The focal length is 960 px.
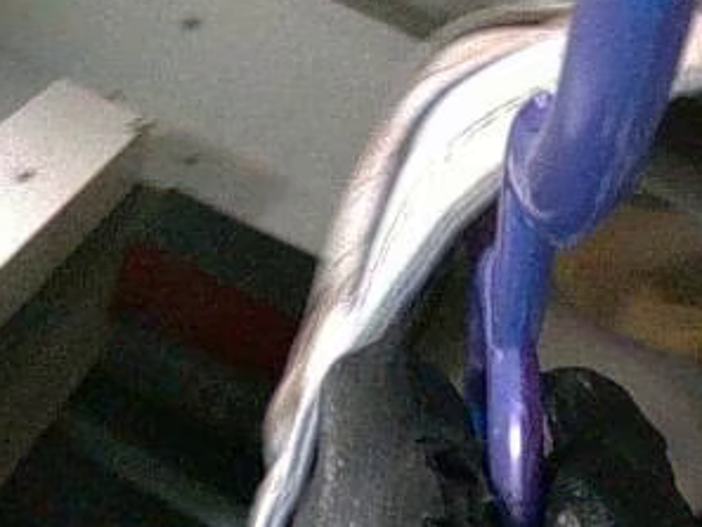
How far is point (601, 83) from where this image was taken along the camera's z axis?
6.1 cm

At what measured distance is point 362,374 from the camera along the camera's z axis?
0.266 ft

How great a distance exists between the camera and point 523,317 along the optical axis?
3.08 inches

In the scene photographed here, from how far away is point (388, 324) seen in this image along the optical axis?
0.099 meters

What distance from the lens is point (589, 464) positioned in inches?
2.76

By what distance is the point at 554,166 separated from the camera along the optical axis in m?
0.066

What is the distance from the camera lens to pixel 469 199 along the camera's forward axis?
0.332 ft

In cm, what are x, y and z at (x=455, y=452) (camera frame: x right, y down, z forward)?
(0.8, 1.4, 7.1)

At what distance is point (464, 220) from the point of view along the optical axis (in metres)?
0.101

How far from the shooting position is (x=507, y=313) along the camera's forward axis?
78mm
